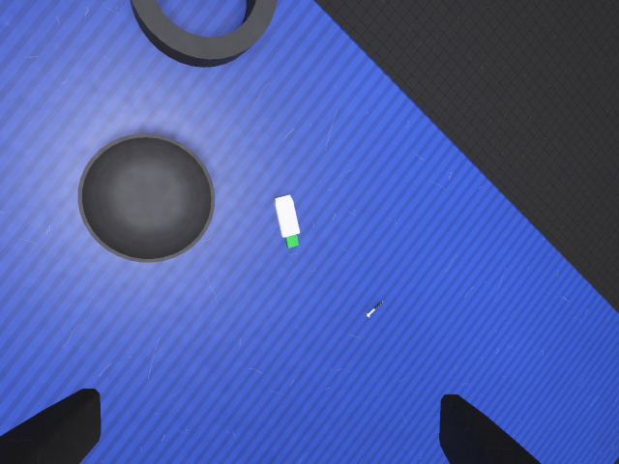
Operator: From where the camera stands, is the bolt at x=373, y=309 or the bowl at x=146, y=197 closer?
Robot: the bowl
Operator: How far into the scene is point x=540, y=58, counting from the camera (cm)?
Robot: 131.5 cm
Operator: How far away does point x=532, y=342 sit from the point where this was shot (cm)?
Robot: 56.7 cm
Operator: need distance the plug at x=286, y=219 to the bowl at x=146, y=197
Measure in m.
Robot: 0.122 m
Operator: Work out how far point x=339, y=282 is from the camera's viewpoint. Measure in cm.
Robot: 47.5 cm
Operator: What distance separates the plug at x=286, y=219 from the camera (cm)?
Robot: 43.6 cm
